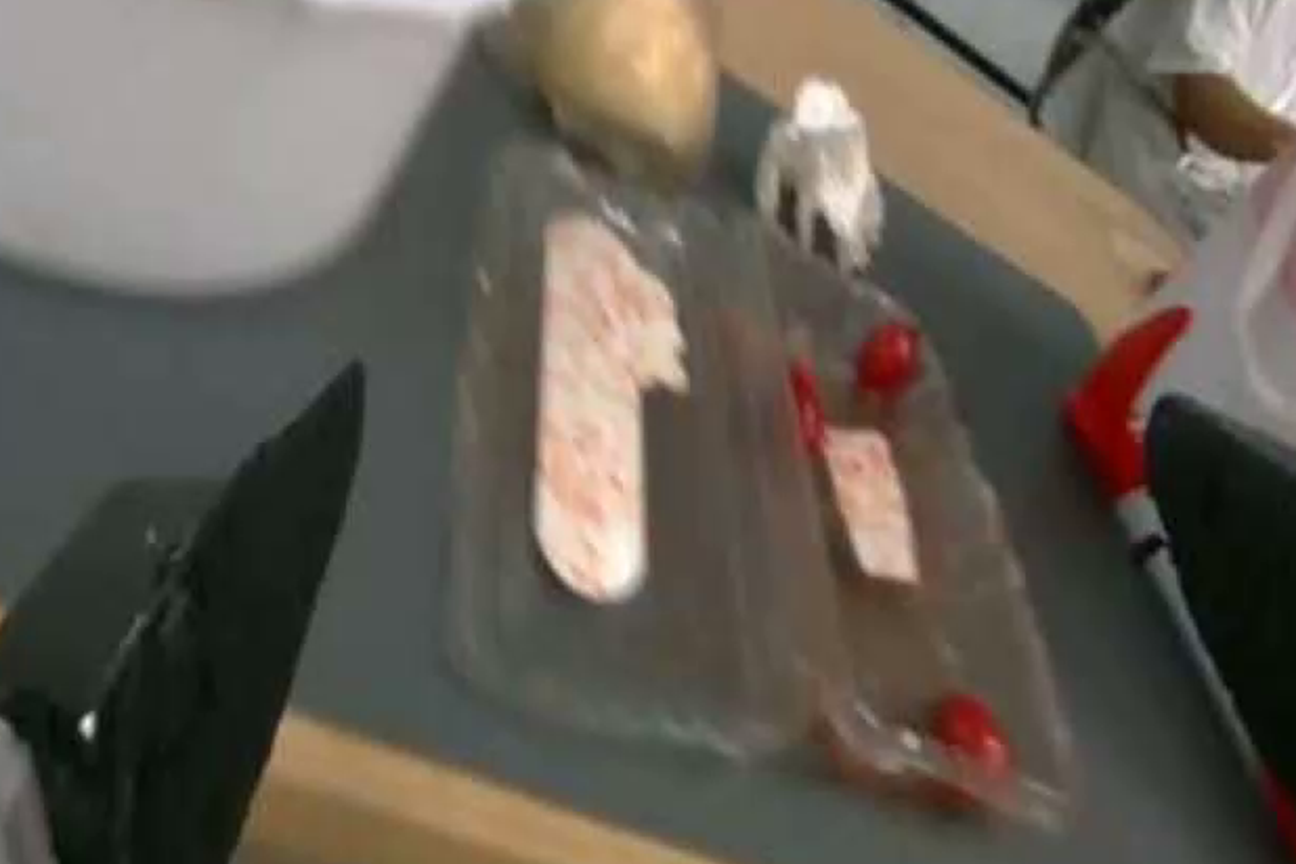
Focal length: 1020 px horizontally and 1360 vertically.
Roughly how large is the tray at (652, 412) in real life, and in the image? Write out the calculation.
Physical size ≈ 18.3 cm
Edges: (644, 734), (658, 198)
Size in pixels = sqrt((658 - 644)^2 + (734 - 198)^2) = 536 px
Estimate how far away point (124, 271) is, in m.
0.26
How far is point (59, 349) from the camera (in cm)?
25.2
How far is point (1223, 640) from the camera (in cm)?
10.8
